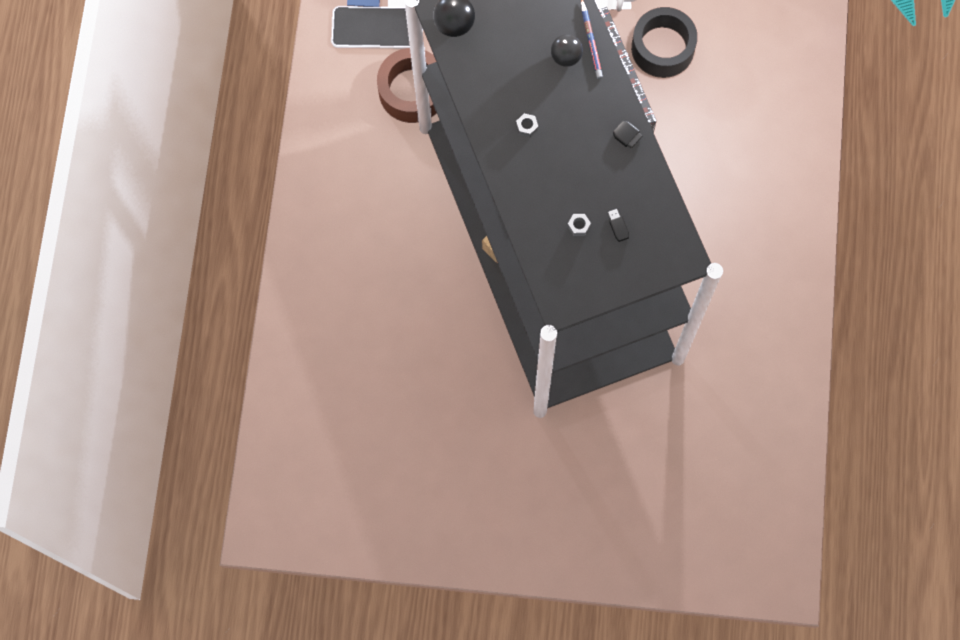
[request] quick check: the phone located at x=370, y=27 or the nut located at x=531, y=121 closer to cam?
[reply] The nut
[request] At what distance from the camera does the plug located at x=618, y=226 appear? Round it. Spell it out.
[reply] Two hundred nineteen centimetres
[request] What's the as-the-crow-flies distance from the phone located at x=370, y=27 to the plug located at x=618, y=226? Round it. Spell it out.
[reply] Seventy-eight centimetres
